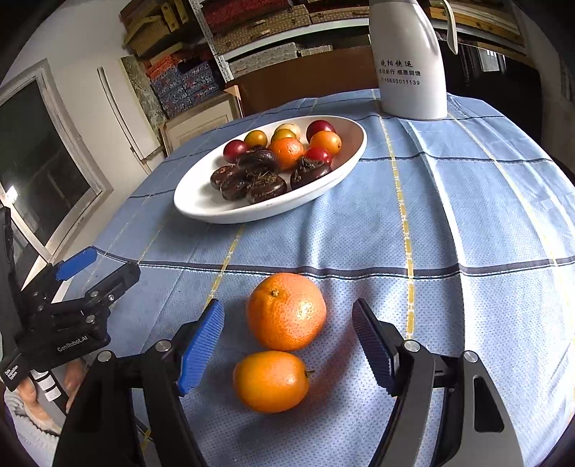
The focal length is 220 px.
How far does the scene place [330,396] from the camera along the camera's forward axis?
10.0 cm

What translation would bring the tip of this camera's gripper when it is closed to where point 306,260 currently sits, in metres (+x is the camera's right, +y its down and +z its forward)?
(0.013, -0.024, 0.043)

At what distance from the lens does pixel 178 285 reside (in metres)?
0.199

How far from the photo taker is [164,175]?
1.530ft

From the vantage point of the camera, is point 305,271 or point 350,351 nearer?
point 350,351

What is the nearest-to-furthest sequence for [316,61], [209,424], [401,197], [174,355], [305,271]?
[174,355]
[209,424]
[305,271]
[401,197]
[316,61]

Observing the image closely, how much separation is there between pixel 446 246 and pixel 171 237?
30.3 cm

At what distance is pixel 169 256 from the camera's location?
238 mm

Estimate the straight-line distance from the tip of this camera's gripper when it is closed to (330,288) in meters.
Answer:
0.035

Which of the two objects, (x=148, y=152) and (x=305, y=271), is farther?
(x=148, y=152)

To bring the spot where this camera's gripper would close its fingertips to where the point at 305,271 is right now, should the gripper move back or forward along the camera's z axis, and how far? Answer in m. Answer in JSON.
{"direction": "forward", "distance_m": 0.037}

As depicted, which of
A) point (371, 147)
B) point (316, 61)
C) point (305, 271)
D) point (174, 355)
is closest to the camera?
point (174, 355)

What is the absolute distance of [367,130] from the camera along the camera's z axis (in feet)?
0.999

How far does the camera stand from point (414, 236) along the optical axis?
0.510 ft

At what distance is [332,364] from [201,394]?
9.1 centimetres

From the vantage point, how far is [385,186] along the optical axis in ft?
0.669

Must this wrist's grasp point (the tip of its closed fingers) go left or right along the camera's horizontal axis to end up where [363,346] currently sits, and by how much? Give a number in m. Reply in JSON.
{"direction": "right", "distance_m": 0.034}

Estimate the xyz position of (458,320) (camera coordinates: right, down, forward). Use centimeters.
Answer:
(10.5, 4.7, 10.1)

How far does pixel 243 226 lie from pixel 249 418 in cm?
17.8

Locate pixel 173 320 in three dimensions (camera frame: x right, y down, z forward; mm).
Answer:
(-103, 67, 171)

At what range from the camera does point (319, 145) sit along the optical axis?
9.27 inches

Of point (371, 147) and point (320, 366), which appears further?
point (371, 147)

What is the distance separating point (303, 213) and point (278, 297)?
116 millimetres

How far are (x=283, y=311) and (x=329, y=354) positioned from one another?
0.042m

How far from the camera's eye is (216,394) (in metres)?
0.117

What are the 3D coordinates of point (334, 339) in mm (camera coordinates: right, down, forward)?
(28, 58, 125)

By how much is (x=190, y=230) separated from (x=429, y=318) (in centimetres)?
26.5
